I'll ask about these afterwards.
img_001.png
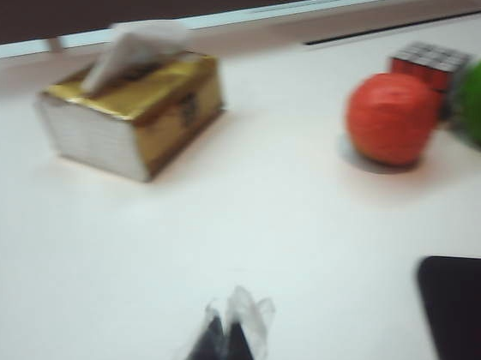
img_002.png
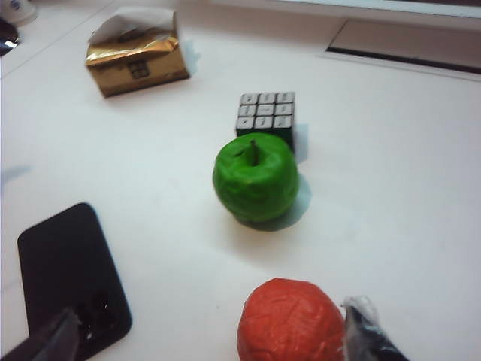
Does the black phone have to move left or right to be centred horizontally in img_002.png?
right
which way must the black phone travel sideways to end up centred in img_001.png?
left
